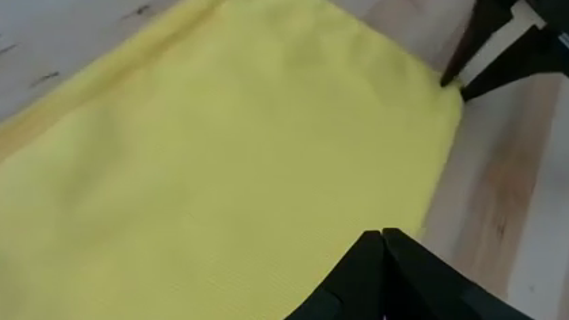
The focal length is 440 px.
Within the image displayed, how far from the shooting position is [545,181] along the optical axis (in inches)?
11.73

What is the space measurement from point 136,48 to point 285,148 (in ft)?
0.35

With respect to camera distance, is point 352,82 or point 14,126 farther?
point 352,82

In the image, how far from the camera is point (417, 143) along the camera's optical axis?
0.940 ft

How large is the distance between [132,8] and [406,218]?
0.700 feet

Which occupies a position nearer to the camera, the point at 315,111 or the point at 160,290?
the point at 160,290

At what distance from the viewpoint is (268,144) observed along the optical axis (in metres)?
0.26

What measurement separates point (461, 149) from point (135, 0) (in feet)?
0.77

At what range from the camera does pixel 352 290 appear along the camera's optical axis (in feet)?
0.23

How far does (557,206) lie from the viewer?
28.7 centimetres

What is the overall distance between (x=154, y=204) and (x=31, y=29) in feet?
0.42

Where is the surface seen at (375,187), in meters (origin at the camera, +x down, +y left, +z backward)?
(0.017, -0.054, -0.256)

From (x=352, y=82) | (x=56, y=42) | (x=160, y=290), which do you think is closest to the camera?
(x=160, y=290)

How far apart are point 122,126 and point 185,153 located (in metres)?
0.03

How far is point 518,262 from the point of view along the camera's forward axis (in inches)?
9.88

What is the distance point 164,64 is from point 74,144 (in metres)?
0.07

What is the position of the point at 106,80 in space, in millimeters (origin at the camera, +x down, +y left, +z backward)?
(-43, 96, -253)

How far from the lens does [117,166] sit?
0.739 ft

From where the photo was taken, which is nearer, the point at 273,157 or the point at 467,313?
the point at 467,313

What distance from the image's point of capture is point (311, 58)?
12.09 inches

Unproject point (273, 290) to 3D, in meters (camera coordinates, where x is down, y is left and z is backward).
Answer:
(0.062, 0.005, -0.207)

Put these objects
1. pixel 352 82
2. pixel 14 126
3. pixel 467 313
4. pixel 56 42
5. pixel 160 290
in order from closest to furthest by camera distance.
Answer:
pixel 467 313, pixel 160 290, pixel 14 126, pixel 56 42, pixel 352 82

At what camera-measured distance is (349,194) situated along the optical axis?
24.9 cm
